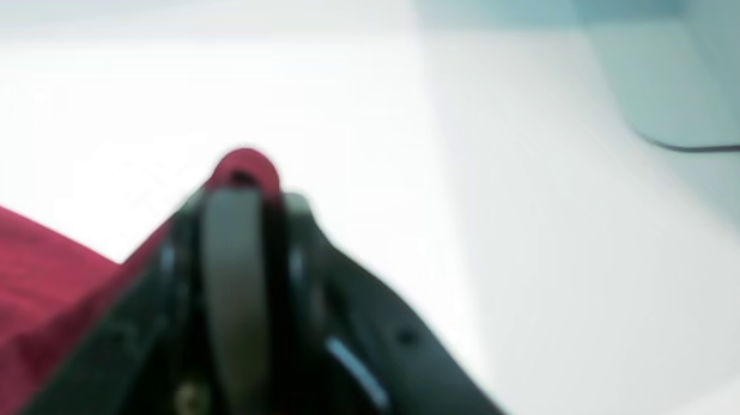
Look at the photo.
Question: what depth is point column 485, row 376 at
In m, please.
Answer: 0.303 m

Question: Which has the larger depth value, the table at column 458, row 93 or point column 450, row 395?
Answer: The table at column 458, row 93

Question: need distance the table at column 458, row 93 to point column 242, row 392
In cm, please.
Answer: 34.2 cm

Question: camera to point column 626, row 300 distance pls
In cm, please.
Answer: 33.8 cm

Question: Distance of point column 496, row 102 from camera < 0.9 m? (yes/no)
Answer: Yes

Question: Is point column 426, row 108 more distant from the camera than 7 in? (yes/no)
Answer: Yes

